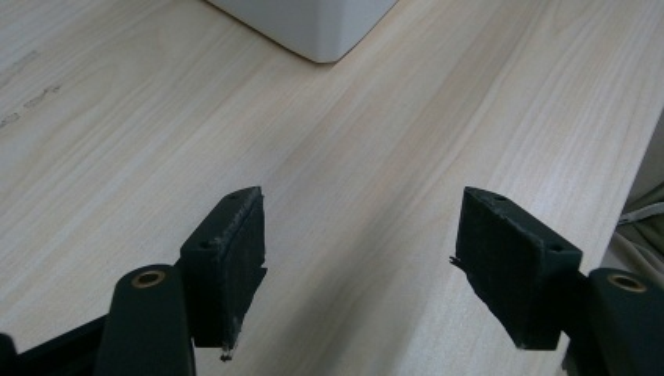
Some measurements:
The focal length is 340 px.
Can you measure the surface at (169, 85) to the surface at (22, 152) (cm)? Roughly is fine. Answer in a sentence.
The vector from the surface at (169, 85) to the surface at (22, 152) has a length of 7 cm.

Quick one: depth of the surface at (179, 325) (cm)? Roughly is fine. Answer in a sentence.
The z-distance from the camera to the surface at (179, 325) is 6 cm.

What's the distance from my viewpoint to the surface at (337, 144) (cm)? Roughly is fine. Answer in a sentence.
The camera is separated from the surface at (337, 144) by 17 cm.

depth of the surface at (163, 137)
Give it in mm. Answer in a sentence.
From the viewpoint of this photo, the surface at (163, 137) is 165 mm away.

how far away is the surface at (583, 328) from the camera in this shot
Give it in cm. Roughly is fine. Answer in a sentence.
Relative to the camera, the surface at (583, 328) sits at a depth of 6 cm.

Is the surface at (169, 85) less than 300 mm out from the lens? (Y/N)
Y

